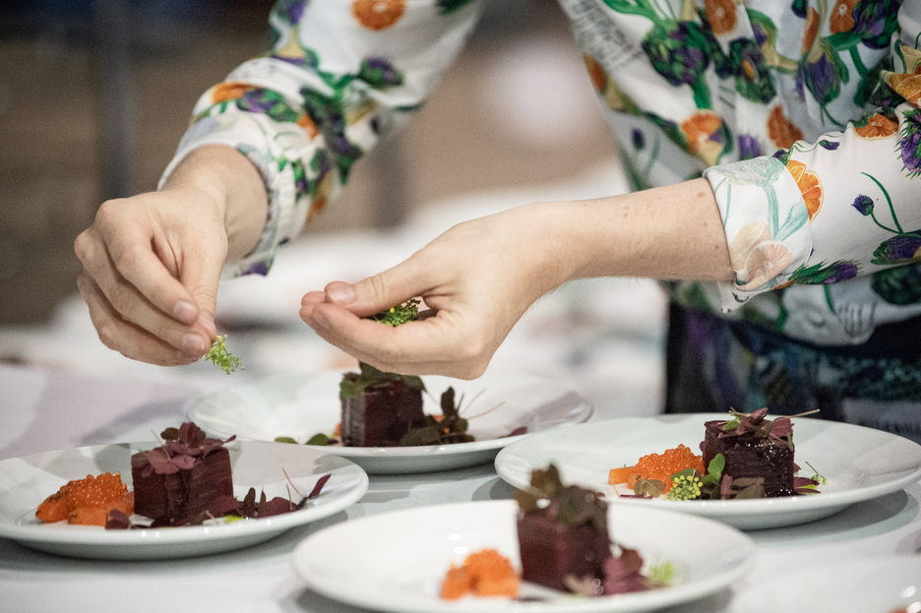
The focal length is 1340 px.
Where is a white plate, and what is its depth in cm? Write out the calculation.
Position in the image: (324, 412)
Edge pixels: (188, 412), (589, 415)
Apparent size = √((589 − 188)² + (415 − 412)²) = 401 px
True size ≈ 29.4 cm
Depth = focal length × true size / apparent size = 1340 × 29.4 / 401 = 98.2 cm
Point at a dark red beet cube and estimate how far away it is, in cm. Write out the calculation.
Position in the image: (183, 488)
Edge pixels: (134, 495), (232, 482)
Apparent size = √((232 − 134)² + (495 − 482)²) = 99 px
True size ≈ 5.7 cm
Depth = focal length × true size / apparent size = 1340 × 5.7 / 99 = 77.2 cm
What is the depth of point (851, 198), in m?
0.822
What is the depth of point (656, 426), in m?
0.896
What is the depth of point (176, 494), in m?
0.768
